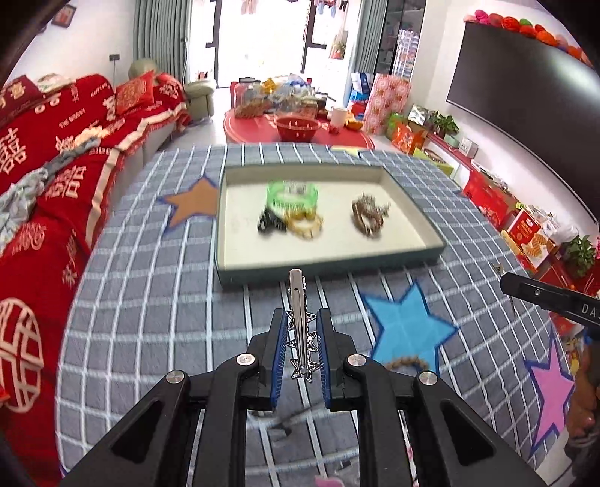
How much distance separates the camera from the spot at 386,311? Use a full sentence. The estimated depth of the spot at 386,311 from the camera is 9.3 inches.
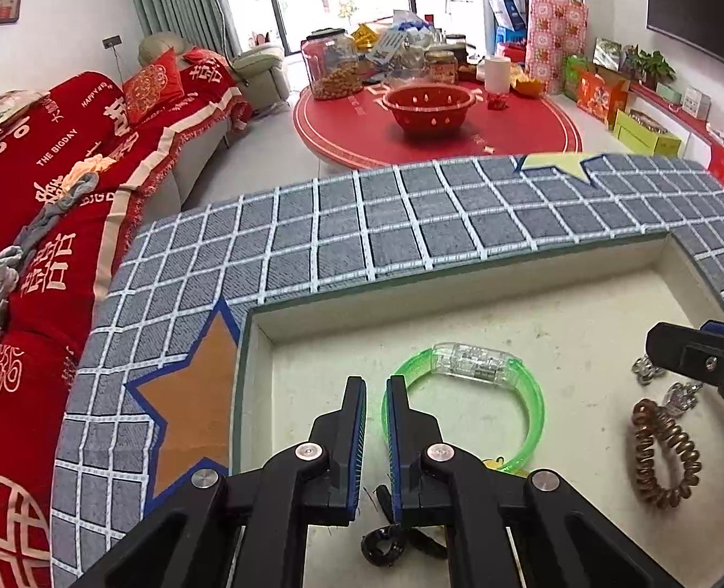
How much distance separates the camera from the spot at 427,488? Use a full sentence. The estimated depth of the spot at 427,488 from the camera is 2.5 inches.
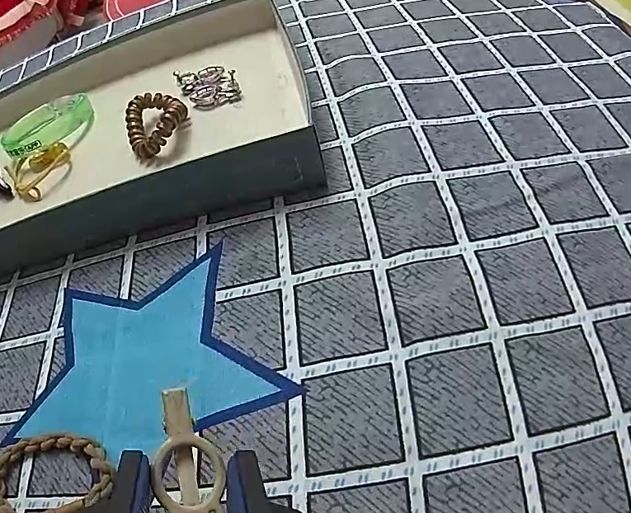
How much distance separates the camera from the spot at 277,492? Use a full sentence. The estimated depth of the spot at 277,492 from the camera is 6.2 inches.
